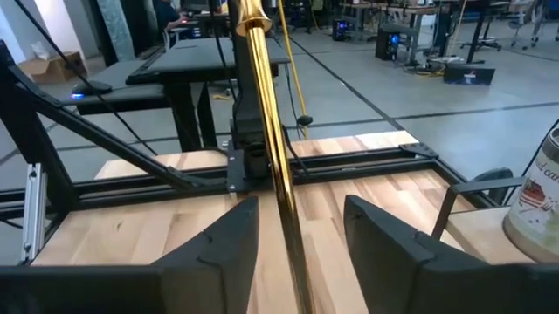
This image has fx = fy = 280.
* **Hand cam up/down from the tool axis for the stem at pixel column 281, row 182:** Up
